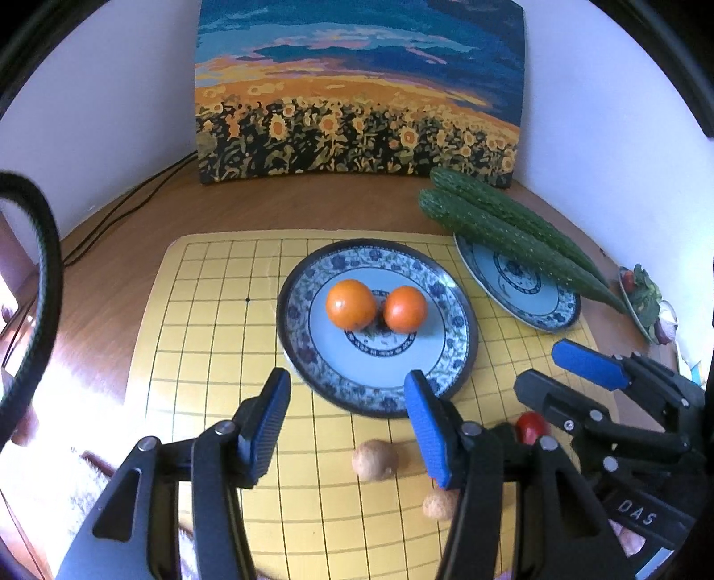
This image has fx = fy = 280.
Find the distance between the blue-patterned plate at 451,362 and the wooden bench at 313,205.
21.2cm

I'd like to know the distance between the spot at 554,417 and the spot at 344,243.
19.5cm

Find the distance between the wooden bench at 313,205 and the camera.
28.4cm

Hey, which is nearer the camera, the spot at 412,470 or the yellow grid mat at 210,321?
the spot at 412,470

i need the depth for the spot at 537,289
24.4cm

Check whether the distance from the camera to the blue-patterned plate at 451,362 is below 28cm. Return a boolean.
true

